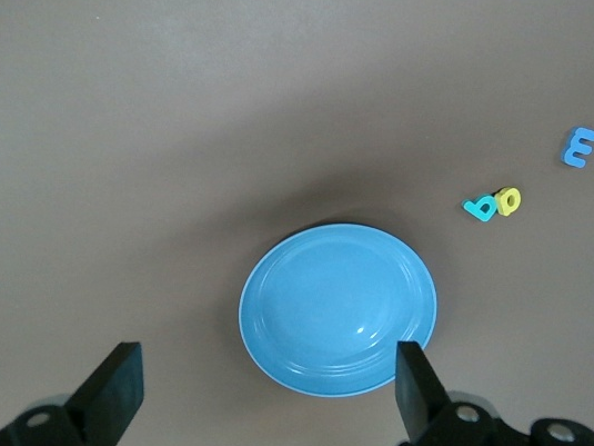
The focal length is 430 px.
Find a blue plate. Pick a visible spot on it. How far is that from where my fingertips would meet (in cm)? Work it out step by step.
Where the fingertips would meet: at (270, 351), depth ≈ 16.4 cm
Blue plate: at (330, 300), depth ≈ 44.4 cm
Forward = object depth - fingertip depth = 44.4 - 16.4 = 28.0 cm
Right of the fingertips ≈ 4.4 cm
Down from the fingertips ≈ 5.4 cm
Distance = √(forward² + right² + down²) = √(28.0² + 4.4² + 5.4²) = 28.9 cm
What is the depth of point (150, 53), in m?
0.371
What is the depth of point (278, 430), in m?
0.495
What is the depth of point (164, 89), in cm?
38.0
